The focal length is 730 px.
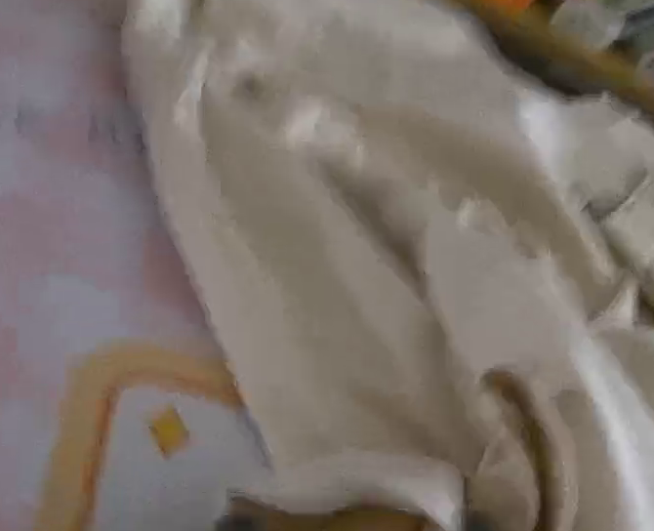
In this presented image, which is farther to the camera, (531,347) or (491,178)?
(491,178)

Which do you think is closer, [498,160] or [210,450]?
[210,450]

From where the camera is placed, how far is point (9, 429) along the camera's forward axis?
0.546ft

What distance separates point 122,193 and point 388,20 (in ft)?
0.812

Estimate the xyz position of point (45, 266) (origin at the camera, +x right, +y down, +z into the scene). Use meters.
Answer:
(-0.084, -0.001, 0.208)

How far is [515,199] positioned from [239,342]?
16.8 centimetres

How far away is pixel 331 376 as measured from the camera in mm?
207

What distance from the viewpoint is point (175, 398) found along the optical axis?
19.6cm

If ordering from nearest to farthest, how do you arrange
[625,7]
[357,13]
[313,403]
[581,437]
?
[581,437], [313,403], [357,13], [625,7]

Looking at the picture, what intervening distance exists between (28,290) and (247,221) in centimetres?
8.0

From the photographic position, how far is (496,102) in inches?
14.65

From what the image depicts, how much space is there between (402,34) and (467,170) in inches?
5.18

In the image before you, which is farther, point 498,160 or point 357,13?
point 357,13

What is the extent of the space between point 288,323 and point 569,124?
31.3cm

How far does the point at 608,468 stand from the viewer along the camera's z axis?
16.1 centimetres

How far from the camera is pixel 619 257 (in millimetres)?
361

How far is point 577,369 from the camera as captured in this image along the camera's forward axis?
0.179 meters

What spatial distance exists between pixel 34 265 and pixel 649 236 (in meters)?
0.320

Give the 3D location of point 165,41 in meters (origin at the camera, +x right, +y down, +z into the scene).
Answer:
(-0.071, -0.100, 0.306)

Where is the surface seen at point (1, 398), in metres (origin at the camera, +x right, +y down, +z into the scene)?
(-0.084, 0.032, 0.171)

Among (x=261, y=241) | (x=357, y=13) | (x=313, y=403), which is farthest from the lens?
(x=357, y=13)

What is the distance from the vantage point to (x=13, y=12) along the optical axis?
11.92 inches

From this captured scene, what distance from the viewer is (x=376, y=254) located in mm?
237
